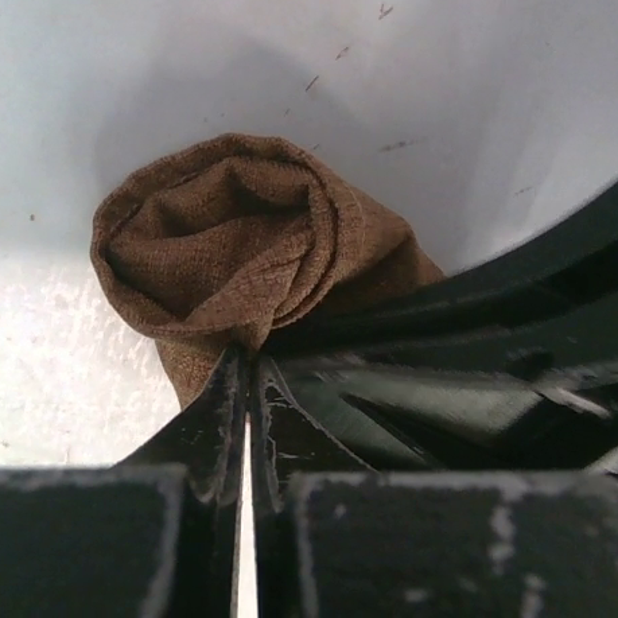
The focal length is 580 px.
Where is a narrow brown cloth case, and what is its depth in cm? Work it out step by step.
Position in the image: (244, 241)
Opposite edges: (203, 141), (293, 322)
Size in pixels = √((293 - 203)² + (322 - 141)²) = 202 px
Actual size ≈ 5.1 cm
Depth = focal length · actual size / size in pixels = 580 · 5.1 / 202 = 14.6 cm
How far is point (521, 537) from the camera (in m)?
0.032
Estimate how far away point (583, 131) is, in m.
0.200
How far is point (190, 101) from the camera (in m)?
0.144
